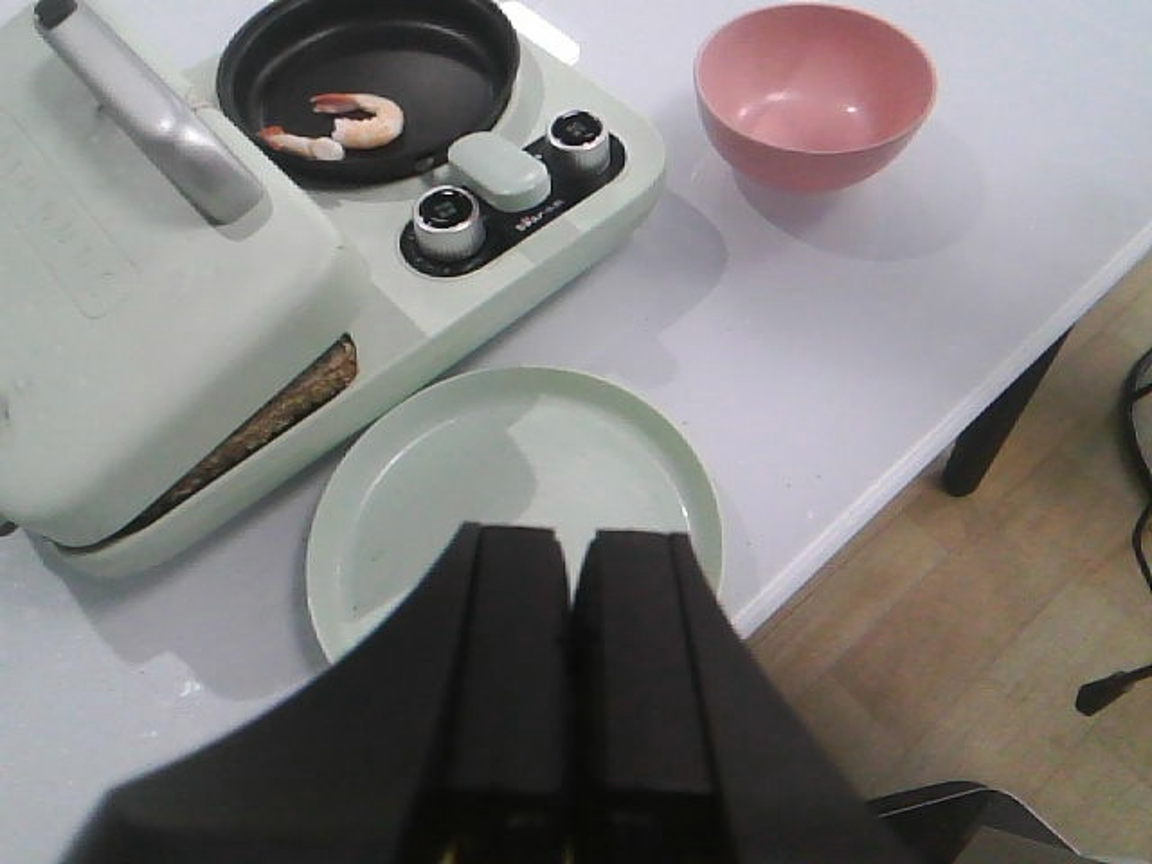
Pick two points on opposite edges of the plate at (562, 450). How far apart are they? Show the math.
Physical span ≈ 17.8 cm
Opposite edges: (311, 533), (697, 460)
Span in the image = √((697 − 311)² + (533 − 460)²) = 393 px
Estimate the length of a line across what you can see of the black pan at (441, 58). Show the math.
Physical span ≈ 15.9 cm
Opposite edges: (218, 91), (510, 91)
Span in the image = 510 − 218 = 292 px
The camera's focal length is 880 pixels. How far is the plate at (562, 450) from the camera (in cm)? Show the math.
Distance = focal length × physical span / span in the image = 880 × 17.8 / 393 = 39.9 cm
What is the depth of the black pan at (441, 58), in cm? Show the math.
Distance = focal length × physical span / span in the image = 880 × 15.9 / 292 = 47.9 cm
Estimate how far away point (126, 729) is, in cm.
37.4
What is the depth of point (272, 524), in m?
0.422
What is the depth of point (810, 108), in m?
0.542
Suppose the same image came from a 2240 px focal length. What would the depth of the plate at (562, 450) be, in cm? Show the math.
Distance = focal length × physical span / span in the image = 2240 × 17.8 / 393 = 101.5 cm
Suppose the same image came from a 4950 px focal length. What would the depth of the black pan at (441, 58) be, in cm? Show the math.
Distance = focal length × physical span / span in the image = 4950 × 15.9 / 292 = 269.5 cm
